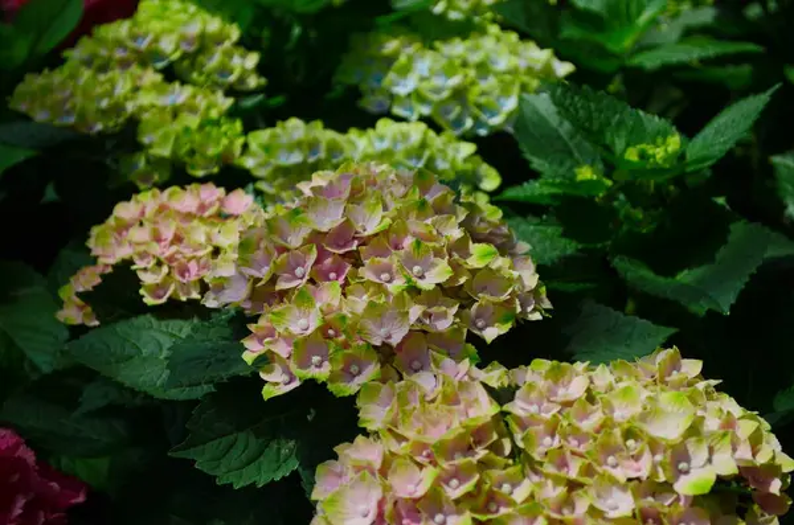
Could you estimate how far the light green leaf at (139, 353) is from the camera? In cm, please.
80.1 cm.

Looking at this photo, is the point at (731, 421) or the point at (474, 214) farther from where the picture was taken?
The point at (474, 214).

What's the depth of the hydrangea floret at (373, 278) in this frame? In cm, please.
70.8 cm.

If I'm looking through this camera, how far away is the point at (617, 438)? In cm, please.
64.1 cm.

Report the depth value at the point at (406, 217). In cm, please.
74.1 cm.

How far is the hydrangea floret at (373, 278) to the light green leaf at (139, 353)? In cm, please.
16.9 cm.

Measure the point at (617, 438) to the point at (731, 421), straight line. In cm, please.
5.7 cm.

